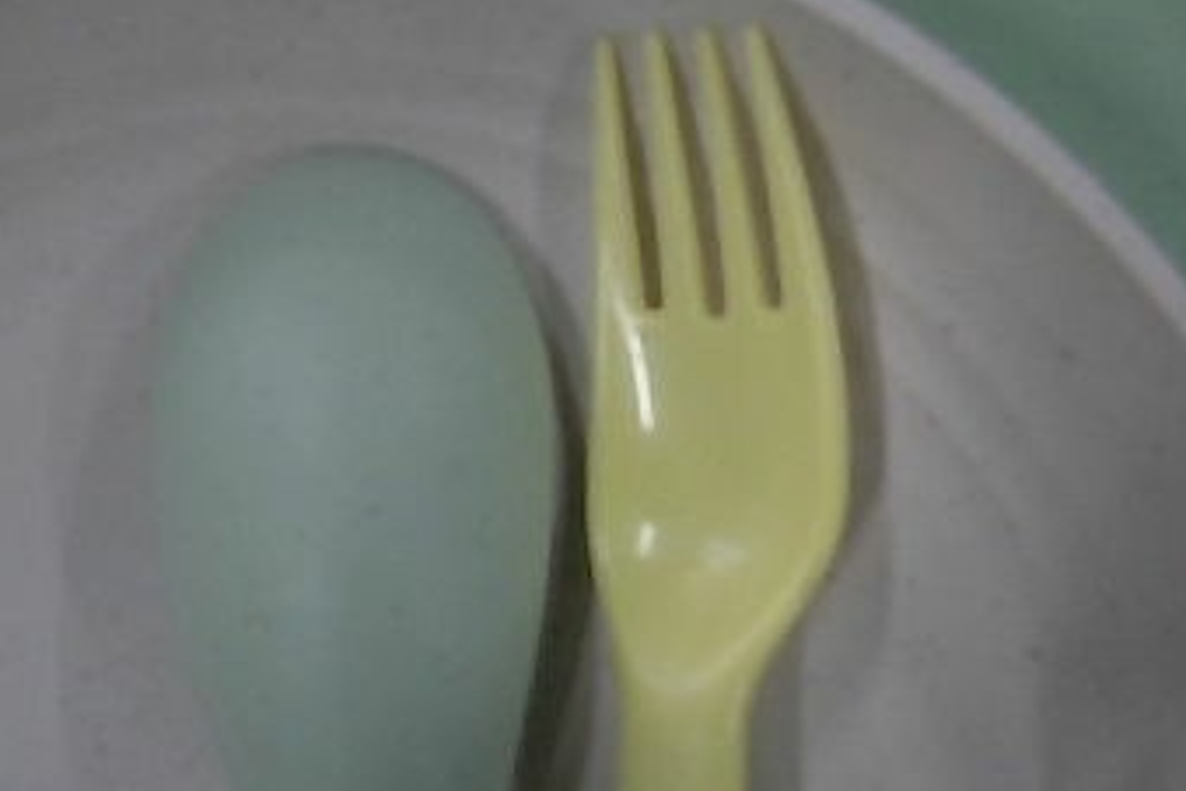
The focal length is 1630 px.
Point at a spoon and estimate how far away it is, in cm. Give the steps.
Position in the image: (355, 400)
Edge pixels: (193, 683), (531, 657)
Size in the image = sqrt((531 - 193)**2 + (683 - 657)**2) = 339 px
Real size ~ 3.2 cm
Distance = focal length * real size / size in the image = 1630 * 3.2 / 339 = 15.4 cm
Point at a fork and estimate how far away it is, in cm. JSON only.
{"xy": [722, 414], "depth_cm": 15.1}
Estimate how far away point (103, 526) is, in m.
0.158
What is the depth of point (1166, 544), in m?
0.143
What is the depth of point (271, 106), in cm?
15.1
